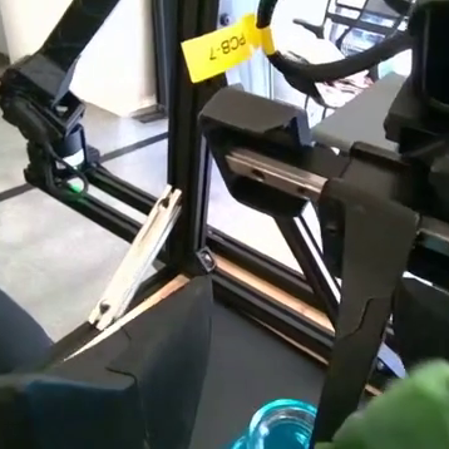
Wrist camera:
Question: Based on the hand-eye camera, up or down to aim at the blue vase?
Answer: down

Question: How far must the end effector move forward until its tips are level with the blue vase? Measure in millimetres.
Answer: 62

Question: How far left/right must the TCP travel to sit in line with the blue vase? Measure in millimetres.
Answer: left by 5

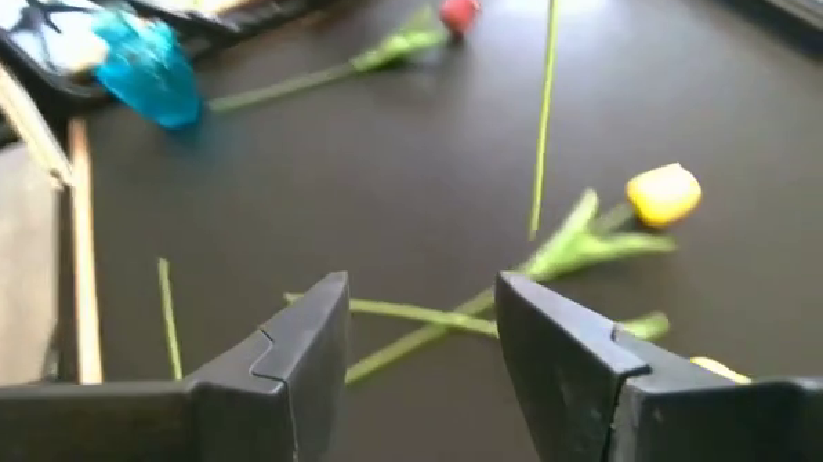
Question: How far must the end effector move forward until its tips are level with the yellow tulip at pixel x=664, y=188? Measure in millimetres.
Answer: 229

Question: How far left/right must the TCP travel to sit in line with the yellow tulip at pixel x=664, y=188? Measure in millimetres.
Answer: right by 198

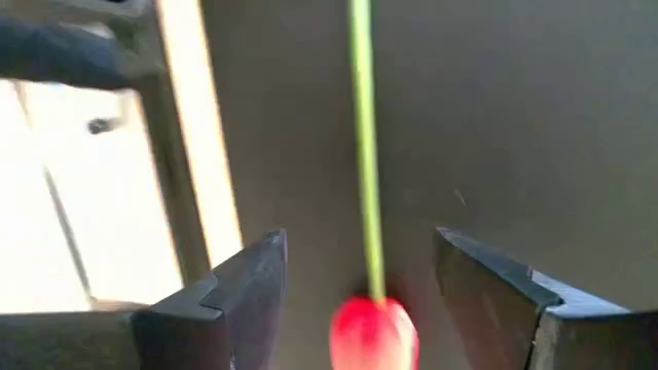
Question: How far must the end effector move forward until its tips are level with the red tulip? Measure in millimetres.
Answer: 8

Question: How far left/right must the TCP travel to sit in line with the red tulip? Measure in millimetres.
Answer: right by 5

